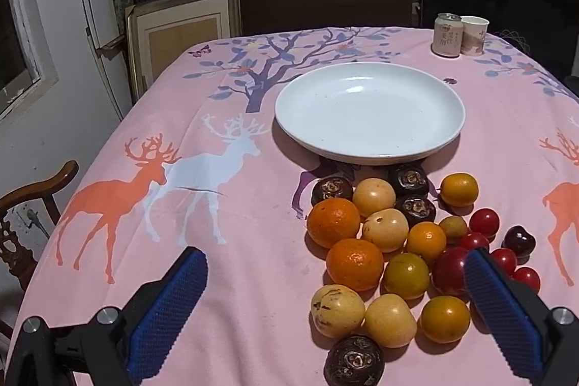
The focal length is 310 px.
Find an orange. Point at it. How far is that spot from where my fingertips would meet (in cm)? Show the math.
Where the fingertips would meet: at (334, 244), depth ≈ 13.1 cm
Orange: at (334, 219), depth ≈ 26.0 cm
Forward = object depth − fingertip depth = 26.0 − 13.1 = 12.9 cm
Right of the fingertips ≈ 0.0 cm
Down from the fingertips ≈ 1.2 cm
Distance = √(forward² + right² + down²) = √(12.9² + 0.0² + 1.2²) = 13.0 cm
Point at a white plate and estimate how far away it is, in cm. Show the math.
Position in the image: (368, 113)
Edges: (275, 113), (464, 113)
Size in the image = 464 − 275 = 189 px
Actual size ≈ 25.1 cm
Depth = focal length × actual size ÷ size in the image = 310 × 25.1 ÷ 189 = 41.2 cm
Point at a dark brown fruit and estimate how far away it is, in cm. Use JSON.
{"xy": [354, 363], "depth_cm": 17.7}
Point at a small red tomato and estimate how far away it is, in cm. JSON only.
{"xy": [484, 221], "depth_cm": 26.7}
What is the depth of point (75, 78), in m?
1.025
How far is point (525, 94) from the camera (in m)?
0.498
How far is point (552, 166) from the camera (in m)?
0.347
